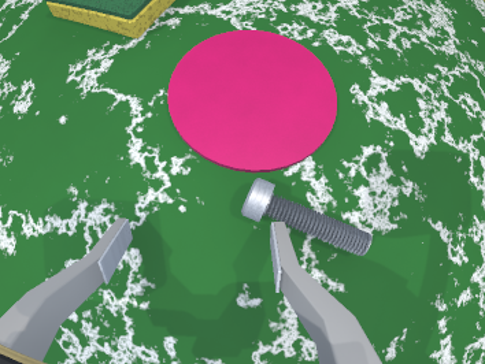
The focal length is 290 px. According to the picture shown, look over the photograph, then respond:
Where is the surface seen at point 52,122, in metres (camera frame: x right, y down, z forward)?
(-0.117, -0.035, 0.147)

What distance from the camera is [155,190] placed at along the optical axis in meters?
0.138

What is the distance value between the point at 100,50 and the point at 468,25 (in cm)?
34.3

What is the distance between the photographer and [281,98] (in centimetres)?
15.2

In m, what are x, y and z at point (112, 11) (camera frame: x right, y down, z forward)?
(-0.083, -0.107, 0.145)

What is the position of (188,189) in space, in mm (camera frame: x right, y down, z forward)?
(-27, 4, 139)

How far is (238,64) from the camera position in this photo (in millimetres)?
158

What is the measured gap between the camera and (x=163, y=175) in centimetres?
14.0

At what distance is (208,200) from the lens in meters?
0.138

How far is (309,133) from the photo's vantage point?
146 mm

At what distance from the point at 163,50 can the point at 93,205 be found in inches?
4.14

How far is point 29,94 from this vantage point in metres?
0.152

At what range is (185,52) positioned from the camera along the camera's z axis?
16.4cm

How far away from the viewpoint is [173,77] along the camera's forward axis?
15.3 centimetres
